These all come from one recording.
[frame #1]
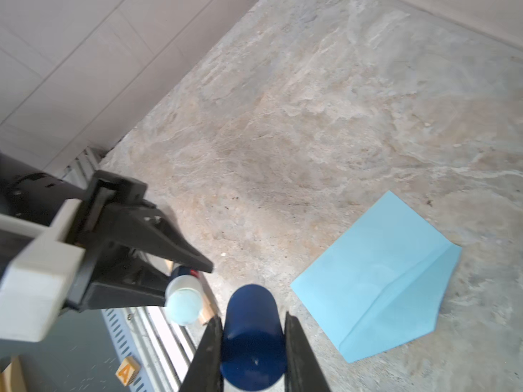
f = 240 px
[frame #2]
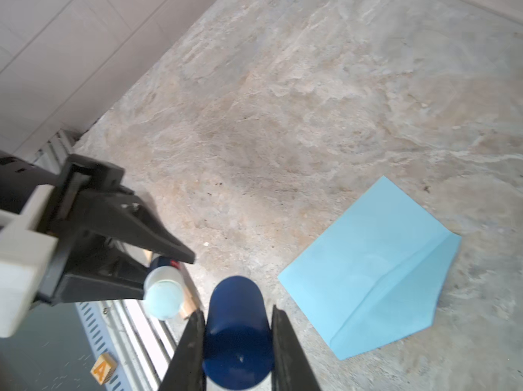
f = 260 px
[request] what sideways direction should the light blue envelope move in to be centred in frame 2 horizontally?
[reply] left
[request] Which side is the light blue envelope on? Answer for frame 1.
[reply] right
